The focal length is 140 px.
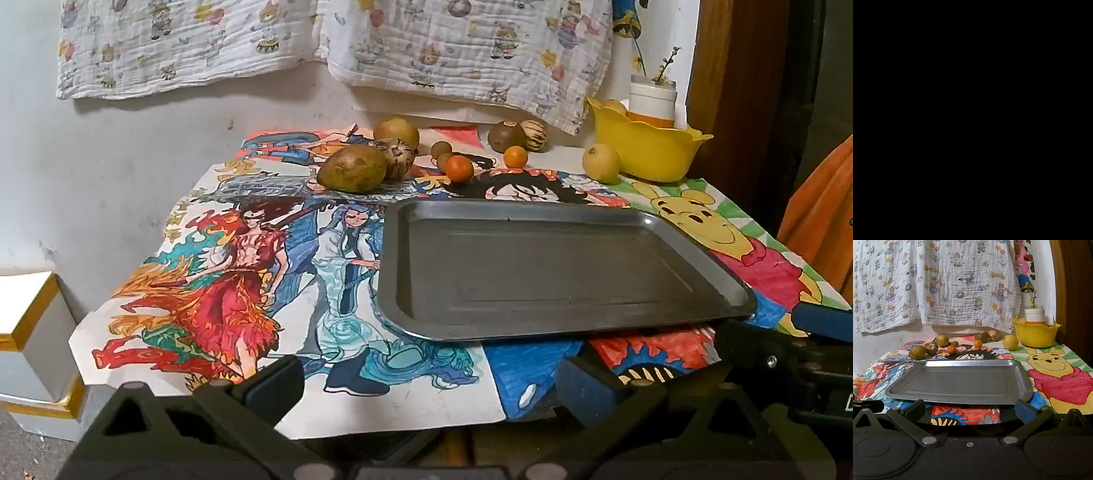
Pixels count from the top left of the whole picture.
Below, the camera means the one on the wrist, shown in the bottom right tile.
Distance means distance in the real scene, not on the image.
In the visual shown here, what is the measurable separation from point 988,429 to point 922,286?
1.973 ft

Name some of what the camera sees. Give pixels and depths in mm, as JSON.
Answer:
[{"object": "yellow bowl", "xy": [1036, 336], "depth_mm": 466}, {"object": "printed white cloth", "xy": [935, 282], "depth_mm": 543}, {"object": "striped round fruit", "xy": [931, 348], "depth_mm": 489}, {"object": "yellow fruit", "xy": [1010, 342], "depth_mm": 478}, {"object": "brownish pear-like fruit", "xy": [917, 352], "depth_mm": 451}, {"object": "counter", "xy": [1078, 359], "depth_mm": 374}]

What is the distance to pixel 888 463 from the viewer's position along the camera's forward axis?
33 millimetres

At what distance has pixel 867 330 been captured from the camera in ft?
2.17

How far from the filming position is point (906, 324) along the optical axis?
66.6cm

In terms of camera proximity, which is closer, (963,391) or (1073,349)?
(963,391)

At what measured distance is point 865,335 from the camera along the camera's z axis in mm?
690

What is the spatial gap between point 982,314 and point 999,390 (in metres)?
0.43

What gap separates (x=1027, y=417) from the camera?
9.8 cm

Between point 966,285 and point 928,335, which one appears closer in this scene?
point 966,285

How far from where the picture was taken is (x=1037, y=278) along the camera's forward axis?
0.54 meters

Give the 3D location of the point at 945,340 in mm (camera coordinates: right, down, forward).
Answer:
(-118, -82, 581)

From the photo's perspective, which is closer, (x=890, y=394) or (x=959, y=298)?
(x=890, y=394)

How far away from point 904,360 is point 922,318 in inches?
8.74

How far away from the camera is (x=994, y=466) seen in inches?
1.47

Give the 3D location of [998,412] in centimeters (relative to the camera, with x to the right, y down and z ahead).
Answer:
(4.2, 8.6, 21.1)

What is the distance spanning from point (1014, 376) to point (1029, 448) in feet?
0.93

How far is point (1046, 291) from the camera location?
0.56 m
